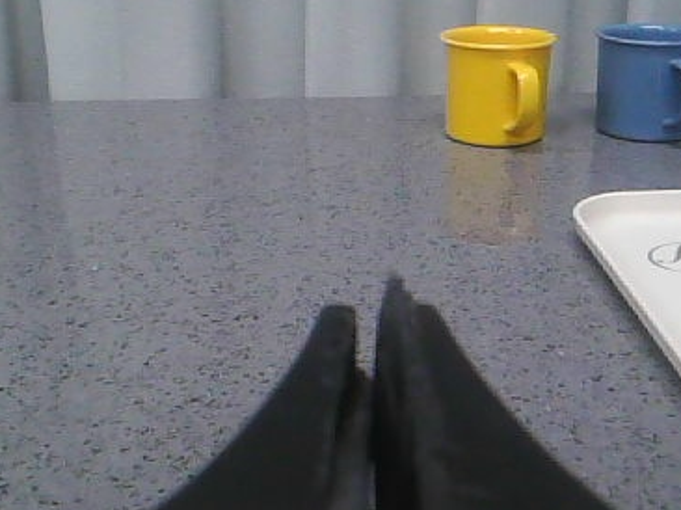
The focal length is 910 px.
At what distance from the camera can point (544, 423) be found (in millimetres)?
300

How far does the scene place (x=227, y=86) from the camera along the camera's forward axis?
73.6cm

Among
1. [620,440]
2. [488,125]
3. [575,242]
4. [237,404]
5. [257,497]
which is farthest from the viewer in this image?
[488,125]

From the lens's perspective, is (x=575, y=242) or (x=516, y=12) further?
(x=516, y=12)

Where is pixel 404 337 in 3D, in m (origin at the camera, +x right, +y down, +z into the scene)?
(0.008, 0.010, 0.109)

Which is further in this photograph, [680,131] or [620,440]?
[680,131]

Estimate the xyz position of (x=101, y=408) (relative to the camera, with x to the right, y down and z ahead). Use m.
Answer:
(-0.079, 0.050, 0.316)

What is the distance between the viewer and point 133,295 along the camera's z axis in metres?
0.395

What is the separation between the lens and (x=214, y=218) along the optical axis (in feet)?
1.562

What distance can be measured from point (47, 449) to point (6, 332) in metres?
0.087

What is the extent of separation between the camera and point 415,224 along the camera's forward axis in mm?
464

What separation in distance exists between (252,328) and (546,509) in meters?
0.296

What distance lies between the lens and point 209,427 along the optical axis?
303 millimetres

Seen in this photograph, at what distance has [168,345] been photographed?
35.4 cm

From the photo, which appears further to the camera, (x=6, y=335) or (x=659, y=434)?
(x=6, y=335)

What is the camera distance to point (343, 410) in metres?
0.097

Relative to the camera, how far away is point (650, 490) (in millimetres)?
268

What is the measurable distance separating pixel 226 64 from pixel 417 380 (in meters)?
0.660

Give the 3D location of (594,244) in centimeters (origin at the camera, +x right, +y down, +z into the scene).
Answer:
(11.2, -0.4, 39.9)

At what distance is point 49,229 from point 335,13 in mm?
326

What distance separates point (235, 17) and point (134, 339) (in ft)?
1.375

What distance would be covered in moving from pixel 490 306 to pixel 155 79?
43.1cm

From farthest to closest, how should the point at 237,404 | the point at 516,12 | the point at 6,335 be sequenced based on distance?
the point at 516,12 > the point at 6,335 > the point at 237,404
